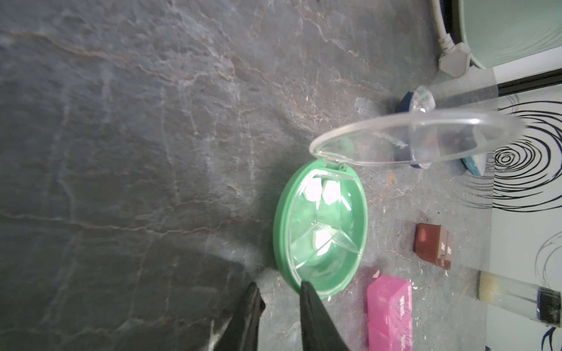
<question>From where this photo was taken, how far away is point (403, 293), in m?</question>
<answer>Point (403, 293) sits 0.160m from the camera.</answer>
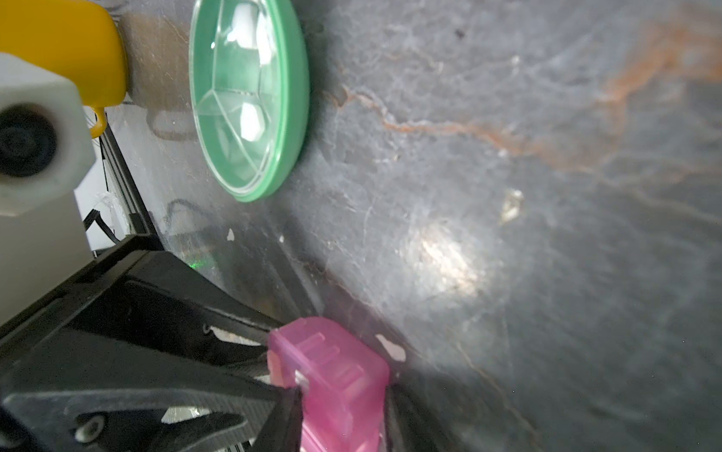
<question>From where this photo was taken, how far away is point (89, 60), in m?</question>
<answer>Point (89, 60) sits 0.231m from the camera.</answer>
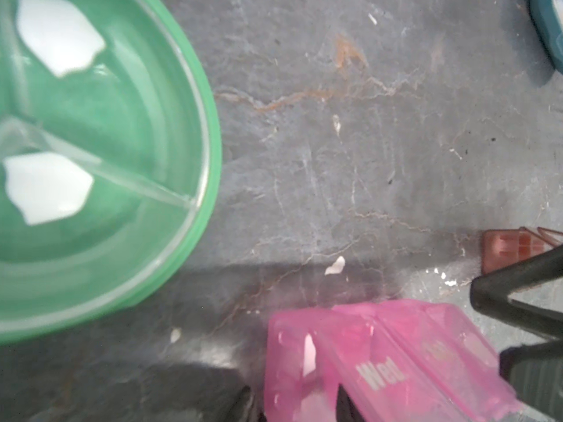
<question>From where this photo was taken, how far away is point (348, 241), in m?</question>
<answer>Point (348, 241) sits 0.124m from the camera.</answer>
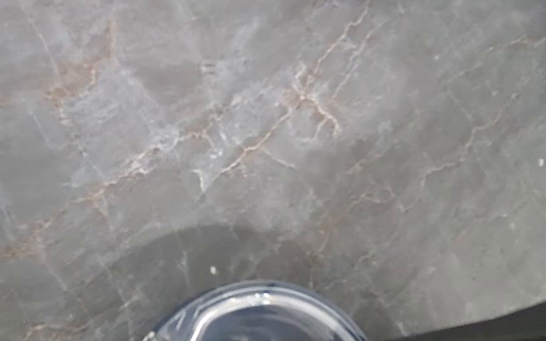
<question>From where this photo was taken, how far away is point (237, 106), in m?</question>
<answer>Point (237, 106) sits 0.132m from the camera.</answer>
